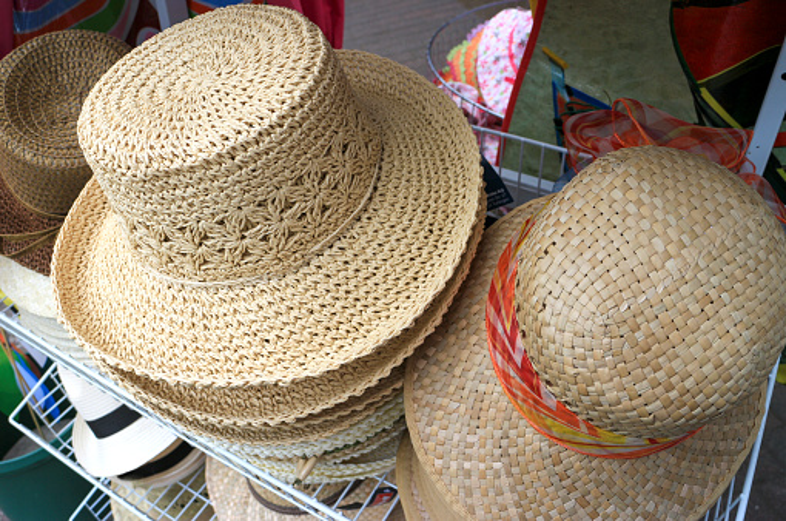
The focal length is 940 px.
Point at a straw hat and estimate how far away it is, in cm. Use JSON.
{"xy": [258, 231], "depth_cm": 71.6}
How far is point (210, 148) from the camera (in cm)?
67.6
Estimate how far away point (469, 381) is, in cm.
71.5
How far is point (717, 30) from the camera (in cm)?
86.1
